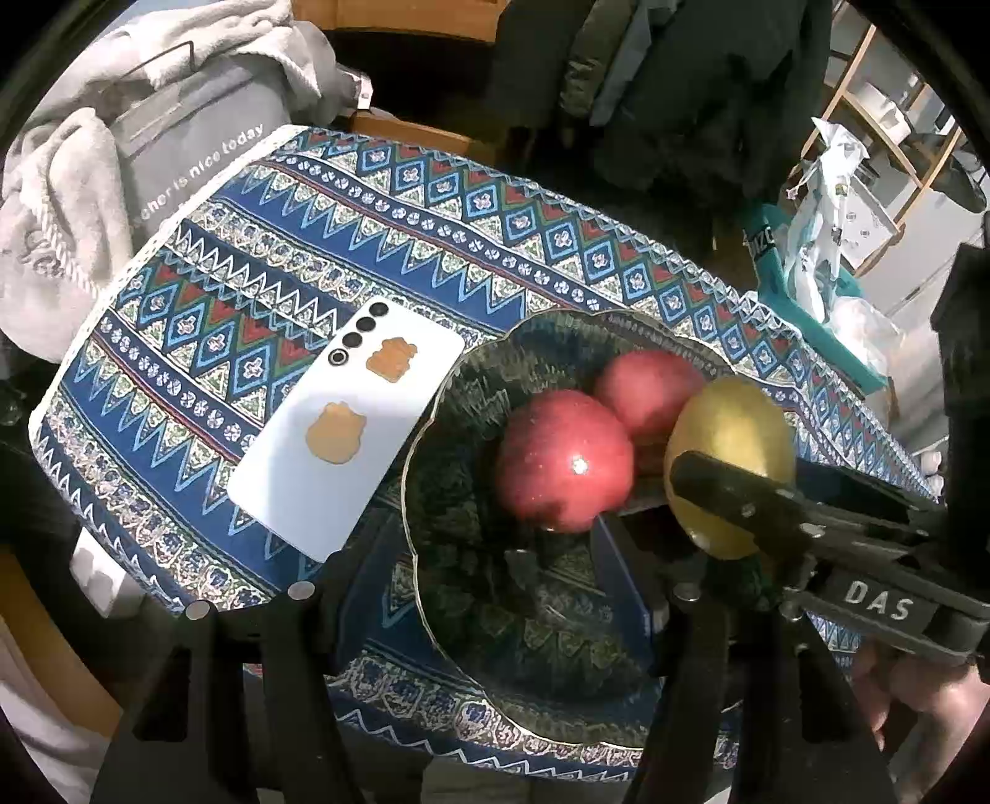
1. Guess how far the yellow pear at (730, 422) is from the lens. Answer in a sentence.
The distance from the camera to the yellow pear at (730, 422) is 126 millimeters.
2. I'm about to grab the large red apple at (565, 453). How wide is it? Answer in a sentence.
The width across the large red apple at (565, 453) works out to 60 millimeters.
3. What is the distance between the yellow pear at (730, 422) and the large red apple at (565, 453), measured point to point? Answer in a sentence.
The segment joining the yellow pear at (730, 422) and the large red apple at (565, 453) has a length of 68 millimeters.
4. What distance separates the large red apple at (565, 453) from the camera? Answer in a sentence.
From the lens, the large red apple at (565, 453) is about 150 millimeters away.
